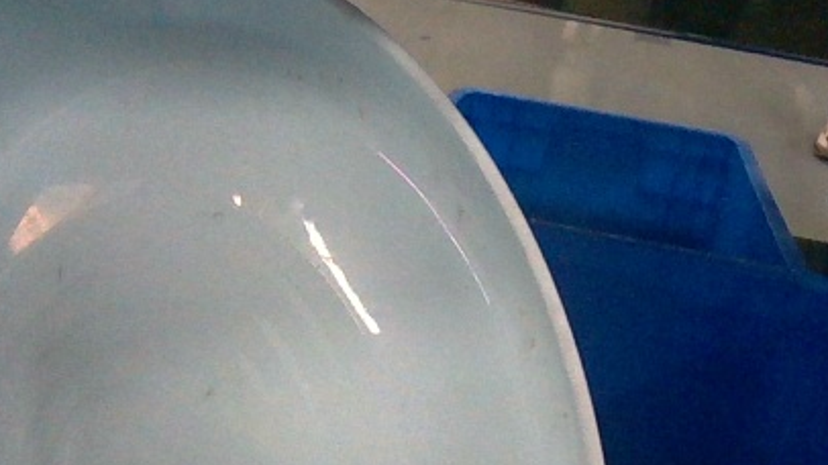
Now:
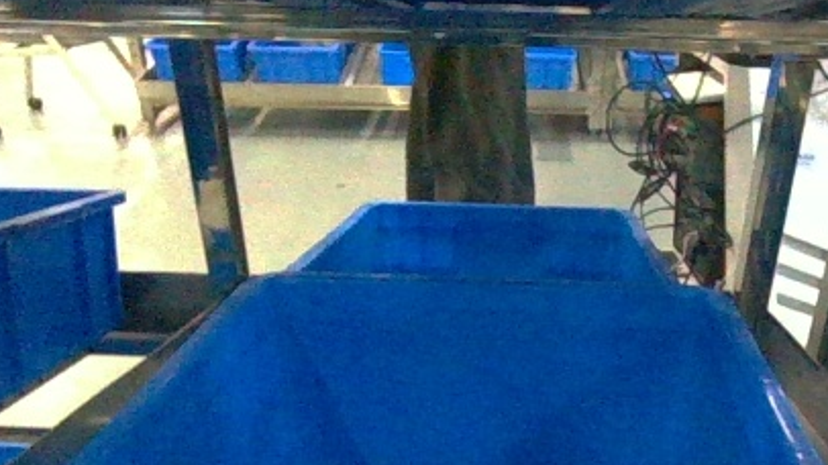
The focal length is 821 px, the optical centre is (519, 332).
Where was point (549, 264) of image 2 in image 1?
[645, 185]
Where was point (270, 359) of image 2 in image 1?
hidden
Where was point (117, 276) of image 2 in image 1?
hidden
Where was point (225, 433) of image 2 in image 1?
hidden
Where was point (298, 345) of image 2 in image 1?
hidden
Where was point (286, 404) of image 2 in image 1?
hidden
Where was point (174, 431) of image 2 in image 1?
hidden
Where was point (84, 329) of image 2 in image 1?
hidden
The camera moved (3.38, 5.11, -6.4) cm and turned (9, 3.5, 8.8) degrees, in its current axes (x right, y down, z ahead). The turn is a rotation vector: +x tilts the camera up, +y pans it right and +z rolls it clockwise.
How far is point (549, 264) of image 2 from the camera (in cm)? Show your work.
Match in image 1: (645, 185)
Lens distortion: small
Corrected for the turn = (645, 185) rotated by (-9, -3.5, -8.8) degrees = (579, 302)
Disparity in y = 302 - 264 = 38 px
Pixels from centre = 302 - 332 = -30 px
Depth = (focal length · move down - pixels from centre · move ahead) / disparity = (821 · 5.11 - (-30) · (-6.4)) / 38 = (4195.31 - 192) / 38 = 4003.31 / 38 = 105.4 cm
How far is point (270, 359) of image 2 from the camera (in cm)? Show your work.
Match in image 1: hidden, so can't triangulate
Depth by eye ≈ 56.7 cm
